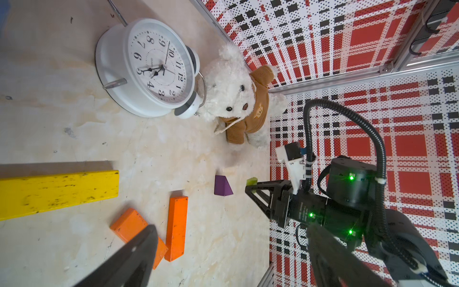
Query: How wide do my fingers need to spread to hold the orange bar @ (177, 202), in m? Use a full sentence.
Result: To grasp the orange bar @ (177, 202), the gripper must open about 0.031 m.
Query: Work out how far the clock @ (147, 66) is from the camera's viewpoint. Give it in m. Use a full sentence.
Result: By my estimate, the clock @ (147, 66) is 0.194 m from the camera.
